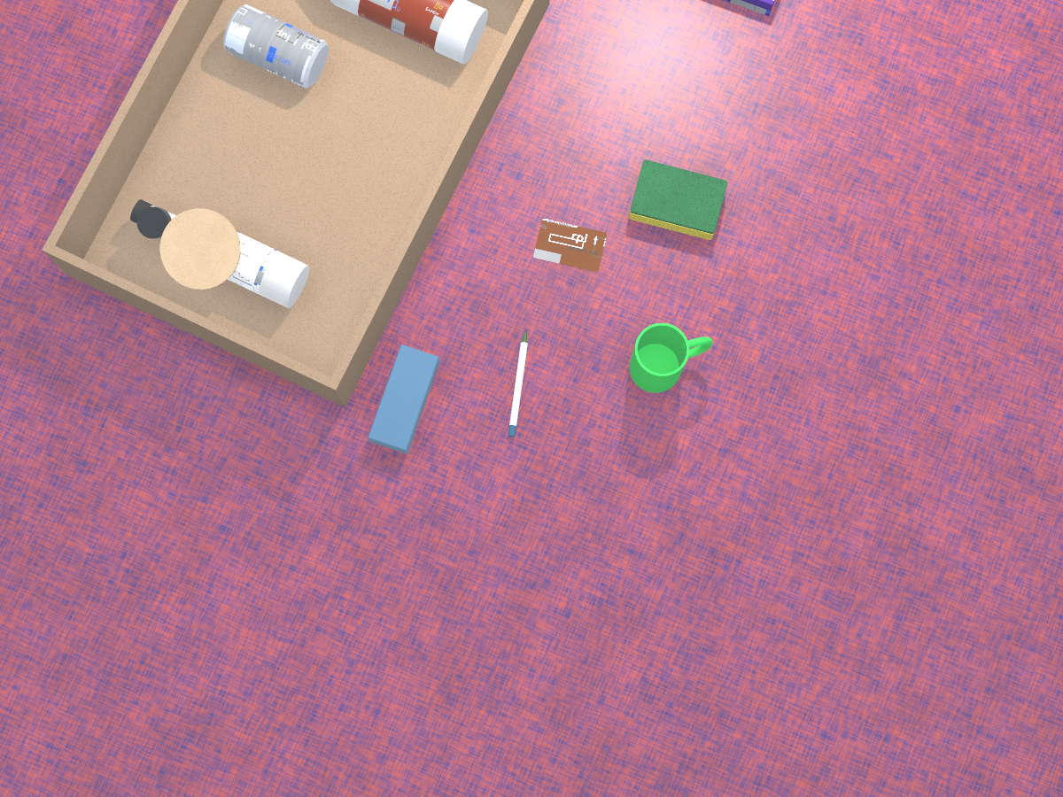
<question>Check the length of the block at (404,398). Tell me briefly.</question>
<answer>At full length, the block at (404,398) measures close to 0.13 meters.</answer>
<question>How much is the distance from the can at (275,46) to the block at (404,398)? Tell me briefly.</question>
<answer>From the can at (275,46) to the block at (404,398) it is 0.48 meters.</answer>
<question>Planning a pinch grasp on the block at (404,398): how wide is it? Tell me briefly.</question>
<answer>The width across the block at (404,398) works out to 0.05 meters.</answer>
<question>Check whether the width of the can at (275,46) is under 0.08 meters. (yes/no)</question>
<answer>yes</answer>
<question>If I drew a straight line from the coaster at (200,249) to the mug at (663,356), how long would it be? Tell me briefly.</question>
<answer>Measured in 3D, the distance from the coaster at (200,249) to the mug at (663,356) is 0.60 meters.</answer>
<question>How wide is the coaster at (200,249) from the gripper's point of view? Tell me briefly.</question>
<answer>The real-world width of the coaster at (200,249) is close to 0.10 meters.</answer>
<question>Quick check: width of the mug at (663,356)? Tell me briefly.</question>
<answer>The mug at (663,356) has a width of 0.09 meters.</answer>
